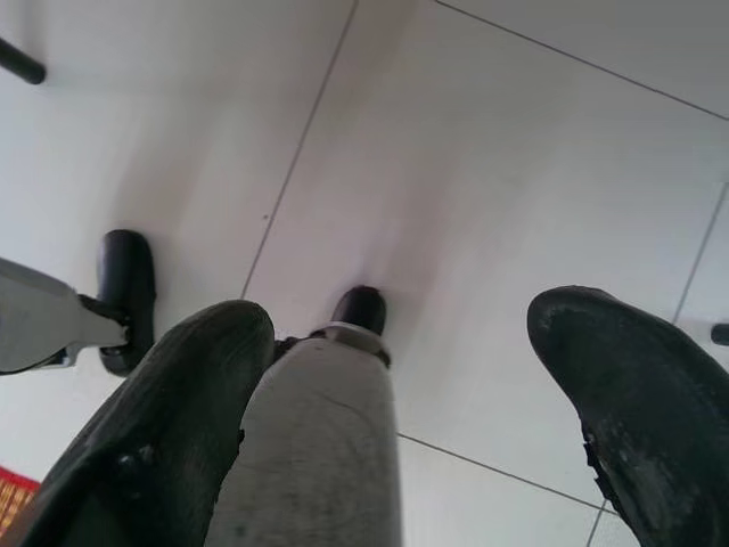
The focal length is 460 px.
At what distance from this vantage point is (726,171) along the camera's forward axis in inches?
25.89

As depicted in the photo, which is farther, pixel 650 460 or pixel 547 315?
pixel 547 315

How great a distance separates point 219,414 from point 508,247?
2.004ft

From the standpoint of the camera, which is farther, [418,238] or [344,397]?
[418,238]

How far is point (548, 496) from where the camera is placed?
646mm

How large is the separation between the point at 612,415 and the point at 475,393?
598 millimetres

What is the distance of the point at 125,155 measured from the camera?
63.7 cm

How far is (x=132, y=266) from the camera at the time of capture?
2.052 feet

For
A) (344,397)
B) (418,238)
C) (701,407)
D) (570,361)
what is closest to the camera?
(701,407)

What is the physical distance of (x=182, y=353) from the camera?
0.074 metres

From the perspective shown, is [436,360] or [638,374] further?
[436,360]

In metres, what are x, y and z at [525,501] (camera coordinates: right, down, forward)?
(0.230, 0.328, 0.646)

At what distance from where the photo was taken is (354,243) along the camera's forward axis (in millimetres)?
637

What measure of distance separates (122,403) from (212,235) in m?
0.600

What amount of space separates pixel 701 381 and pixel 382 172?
599 mm

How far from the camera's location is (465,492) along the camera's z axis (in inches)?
25.39

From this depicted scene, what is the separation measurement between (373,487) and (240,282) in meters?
0.550

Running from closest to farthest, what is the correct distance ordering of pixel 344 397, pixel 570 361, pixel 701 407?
1. pixel 701 407
2. pixel 570 361
3. pixel 344 397

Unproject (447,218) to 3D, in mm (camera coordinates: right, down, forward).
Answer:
(118, -67, 642)

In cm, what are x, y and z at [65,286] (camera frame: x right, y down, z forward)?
(-29.1, 2.0, 45.8)

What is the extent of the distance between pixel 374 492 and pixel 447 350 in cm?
53.3

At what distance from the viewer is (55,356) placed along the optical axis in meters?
0.450

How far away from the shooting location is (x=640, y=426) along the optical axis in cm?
7.0
